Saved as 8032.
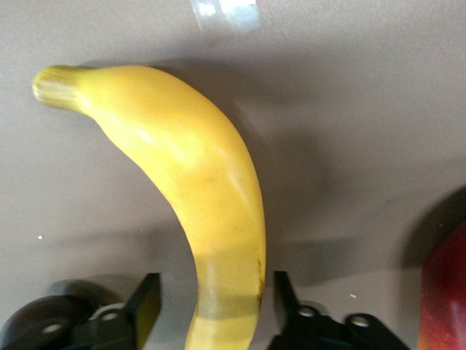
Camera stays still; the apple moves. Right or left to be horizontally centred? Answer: left
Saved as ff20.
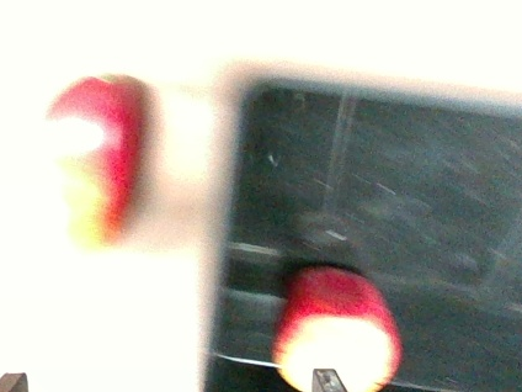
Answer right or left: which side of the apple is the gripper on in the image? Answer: right
